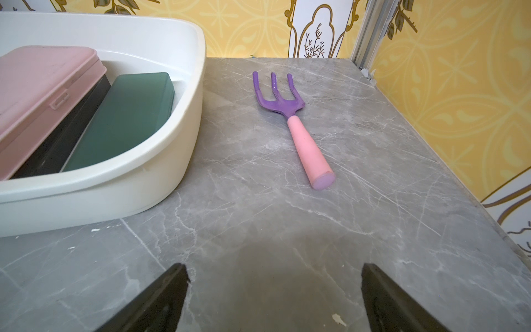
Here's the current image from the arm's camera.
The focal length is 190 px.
Which vertical edge of the frame is the closest one to the green case located at [133, 111], right or left?
left
Is the left half of the image free of the part of the pink case located at [48, 76]?
no
